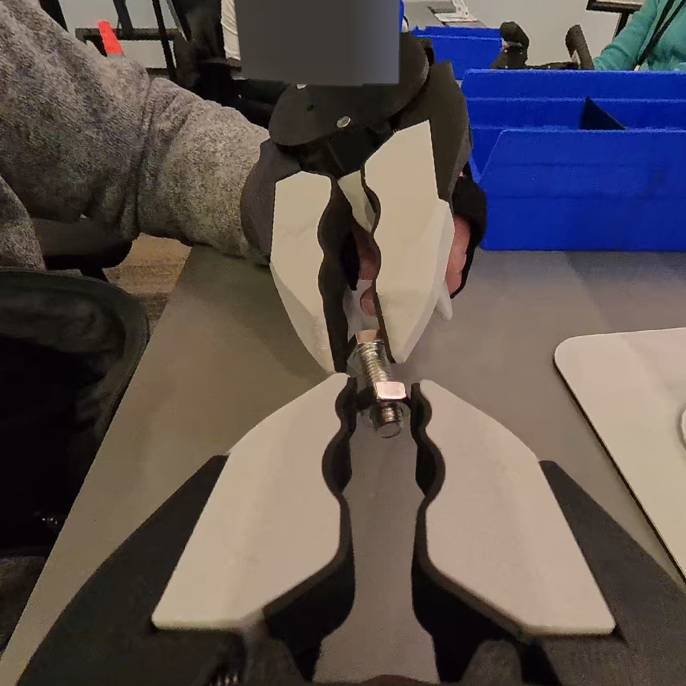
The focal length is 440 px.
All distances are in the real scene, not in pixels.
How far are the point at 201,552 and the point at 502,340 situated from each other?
28.7 centimetres

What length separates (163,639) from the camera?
0.059 metres

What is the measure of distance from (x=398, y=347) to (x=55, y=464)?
0.263 metres

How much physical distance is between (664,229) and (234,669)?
1.550 feet

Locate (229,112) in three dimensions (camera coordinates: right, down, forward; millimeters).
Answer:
(-90, -185, 415)

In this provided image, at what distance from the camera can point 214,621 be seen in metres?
0.061

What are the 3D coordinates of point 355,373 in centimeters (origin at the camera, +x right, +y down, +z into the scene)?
(0.5, 1.2, 15.1)

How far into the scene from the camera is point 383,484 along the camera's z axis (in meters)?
0.229

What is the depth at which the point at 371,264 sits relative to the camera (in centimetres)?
22.5

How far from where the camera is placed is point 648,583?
0.061 m

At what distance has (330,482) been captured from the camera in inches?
3.50

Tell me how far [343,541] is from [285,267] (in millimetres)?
119

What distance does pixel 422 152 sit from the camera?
0.172 m

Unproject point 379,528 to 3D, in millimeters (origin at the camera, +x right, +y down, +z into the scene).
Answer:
(19, 93, 209)

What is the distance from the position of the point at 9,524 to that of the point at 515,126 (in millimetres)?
588

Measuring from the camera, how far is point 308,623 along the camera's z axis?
65mm

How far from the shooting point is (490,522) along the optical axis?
0.074m
